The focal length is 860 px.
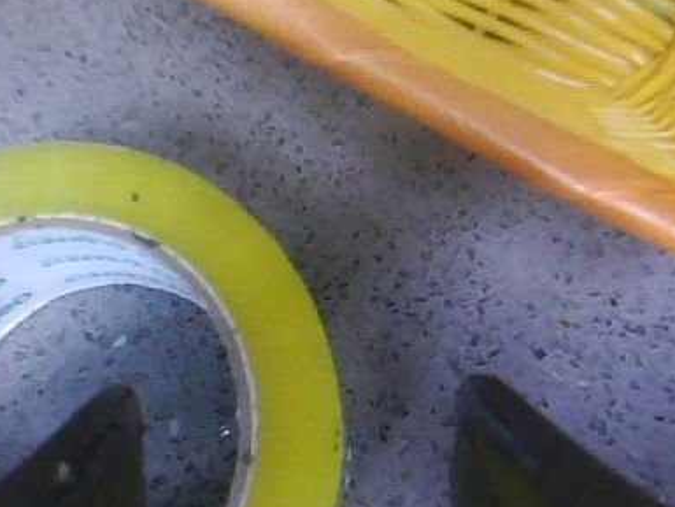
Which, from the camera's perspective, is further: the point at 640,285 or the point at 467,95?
the point at 640,285

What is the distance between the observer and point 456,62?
15.9 cm

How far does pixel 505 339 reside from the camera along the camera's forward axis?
0.645ft

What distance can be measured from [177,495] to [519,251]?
0.310ft

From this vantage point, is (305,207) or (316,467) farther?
(305,207)

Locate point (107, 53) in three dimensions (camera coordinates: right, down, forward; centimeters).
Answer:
(-5.9, -5.1, 21.8)

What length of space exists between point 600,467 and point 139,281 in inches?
5.14

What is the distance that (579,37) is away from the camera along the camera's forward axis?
0.201 m

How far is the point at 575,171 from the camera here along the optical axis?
142mm

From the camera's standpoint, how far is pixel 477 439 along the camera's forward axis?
0.102 m

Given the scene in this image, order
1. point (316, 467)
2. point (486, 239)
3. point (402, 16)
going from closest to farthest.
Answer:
1. point (316, 467)
2. point (402, 16)
3. point (486, 239)

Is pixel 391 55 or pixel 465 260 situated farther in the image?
pixel 465 260

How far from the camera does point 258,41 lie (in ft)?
0.711

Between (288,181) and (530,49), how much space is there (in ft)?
0.207

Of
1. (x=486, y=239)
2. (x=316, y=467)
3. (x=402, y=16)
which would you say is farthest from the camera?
(x=486, y=239)

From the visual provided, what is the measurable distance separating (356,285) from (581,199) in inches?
2.71

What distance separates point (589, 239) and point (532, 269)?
0.049 ft

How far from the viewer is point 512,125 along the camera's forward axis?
5.68 inches

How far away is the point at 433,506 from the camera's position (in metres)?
0.188

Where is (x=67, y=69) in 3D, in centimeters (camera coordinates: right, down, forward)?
(-6.9, -4.7, 21.7)

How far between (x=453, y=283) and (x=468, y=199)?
2.1 cm

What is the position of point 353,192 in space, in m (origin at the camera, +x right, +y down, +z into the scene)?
(0.004, -0.015, 0.206)

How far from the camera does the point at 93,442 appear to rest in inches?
3.63
